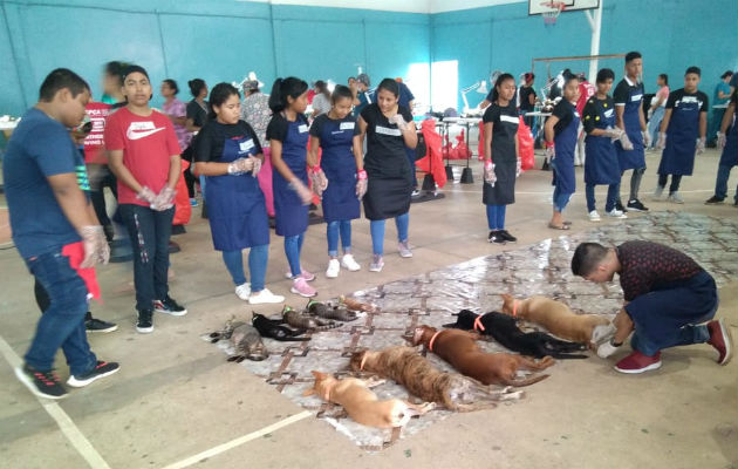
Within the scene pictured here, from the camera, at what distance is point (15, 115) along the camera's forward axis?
440 inches

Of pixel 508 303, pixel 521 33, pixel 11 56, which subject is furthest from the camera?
pixel 521 33

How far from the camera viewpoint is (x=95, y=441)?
2.34 meters

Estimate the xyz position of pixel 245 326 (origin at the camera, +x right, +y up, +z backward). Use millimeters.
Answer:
(-768, -572, -3184)

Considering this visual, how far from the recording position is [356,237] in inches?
224

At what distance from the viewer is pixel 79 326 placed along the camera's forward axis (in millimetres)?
2754

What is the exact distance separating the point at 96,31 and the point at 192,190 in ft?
21.6

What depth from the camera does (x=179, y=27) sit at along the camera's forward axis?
42.3ft

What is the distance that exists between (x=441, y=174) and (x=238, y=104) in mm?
4800

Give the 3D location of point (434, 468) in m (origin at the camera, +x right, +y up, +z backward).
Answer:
(0.26, -0.94, -2.06)

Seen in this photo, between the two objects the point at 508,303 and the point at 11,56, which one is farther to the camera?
the point at 11,56

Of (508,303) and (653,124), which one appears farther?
(653,124)

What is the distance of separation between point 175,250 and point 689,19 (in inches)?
514

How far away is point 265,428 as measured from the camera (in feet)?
7.80

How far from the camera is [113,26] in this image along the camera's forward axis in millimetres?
11836

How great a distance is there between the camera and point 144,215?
10.8ft

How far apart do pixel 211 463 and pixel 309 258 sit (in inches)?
115

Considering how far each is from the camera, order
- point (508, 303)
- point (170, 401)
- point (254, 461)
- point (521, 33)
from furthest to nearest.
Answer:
point (521, 33) > point (508, 303) > point (170, 401) > point (254, 461)

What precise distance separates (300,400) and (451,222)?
12.8 ft

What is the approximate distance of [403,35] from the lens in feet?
58.3

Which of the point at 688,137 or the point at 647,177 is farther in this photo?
the point at 647,177

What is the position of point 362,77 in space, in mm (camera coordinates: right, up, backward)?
(-117, 2830, -9266)

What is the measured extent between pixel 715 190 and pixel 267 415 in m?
6.97
